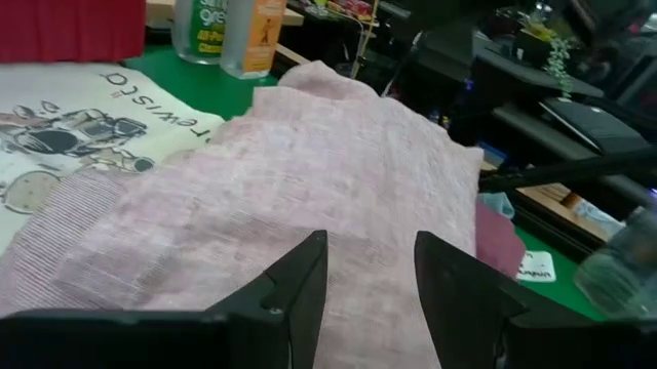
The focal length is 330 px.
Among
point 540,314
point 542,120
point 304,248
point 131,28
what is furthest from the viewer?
point 542,120

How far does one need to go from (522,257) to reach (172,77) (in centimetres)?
44.0

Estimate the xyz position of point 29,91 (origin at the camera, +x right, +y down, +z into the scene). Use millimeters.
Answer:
(-272, -87, 296)

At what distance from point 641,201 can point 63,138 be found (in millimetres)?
757

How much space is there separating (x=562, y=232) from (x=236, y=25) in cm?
51.9

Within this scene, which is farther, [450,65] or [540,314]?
[450,65]

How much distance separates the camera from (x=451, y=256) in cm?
8.3

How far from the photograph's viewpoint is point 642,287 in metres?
0.333

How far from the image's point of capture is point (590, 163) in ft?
1.210

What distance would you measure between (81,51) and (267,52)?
0.791 ft

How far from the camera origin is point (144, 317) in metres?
0.035

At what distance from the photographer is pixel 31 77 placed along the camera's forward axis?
1.018 ft

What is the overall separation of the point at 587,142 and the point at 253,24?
62.1 centimetres

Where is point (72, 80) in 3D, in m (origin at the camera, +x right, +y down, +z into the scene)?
(-0.261, -0.108, 0.331)

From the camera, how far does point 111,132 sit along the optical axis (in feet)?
0.966

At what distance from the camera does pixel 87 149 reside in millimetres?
267

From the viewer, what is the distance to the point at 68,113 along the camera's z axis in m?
0.295

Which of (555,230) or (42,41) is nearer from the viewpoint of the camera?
(42,41)

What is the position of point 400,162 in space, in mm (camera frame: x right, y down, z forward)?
(45, -17, 217)

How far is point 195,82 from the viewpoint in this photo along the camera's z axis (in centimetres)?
43.4

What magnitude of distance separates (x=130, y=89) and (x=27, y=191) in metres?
0.179

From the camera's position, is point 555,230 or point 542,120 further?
point 542,120

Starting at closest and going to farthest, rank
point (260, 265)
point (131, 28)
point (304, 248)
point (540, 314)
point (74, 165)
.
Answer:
point (540, 314)
point (304, 248)
point (260, 265)
point (74, 165)
point (131, 28)
